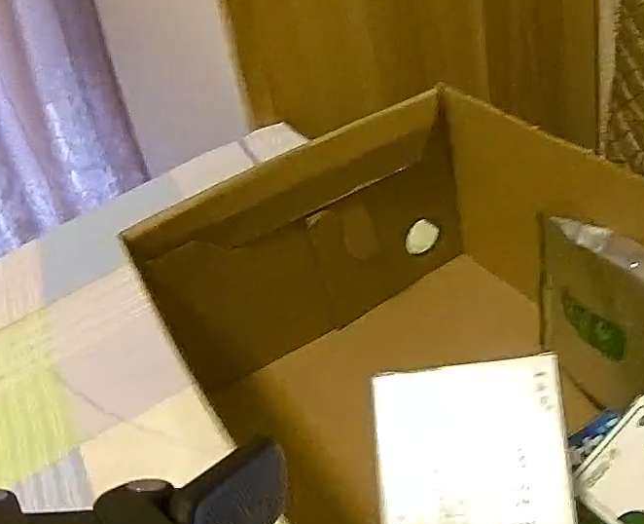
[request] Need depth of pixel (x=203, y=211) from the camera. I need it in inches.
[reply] 14.9
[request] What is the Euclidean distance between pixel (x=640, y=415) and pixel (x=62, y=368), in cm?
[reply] 38.8
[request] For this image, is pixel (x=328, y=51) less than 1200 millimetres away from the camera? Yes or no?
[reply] yes
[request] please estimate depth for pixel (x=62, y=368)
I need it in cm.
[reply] 49.5
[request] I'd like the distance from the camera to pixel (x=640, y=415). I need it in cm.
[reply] 27.1
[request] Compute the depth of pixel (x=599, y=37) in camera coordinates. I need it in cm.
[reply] 89.3
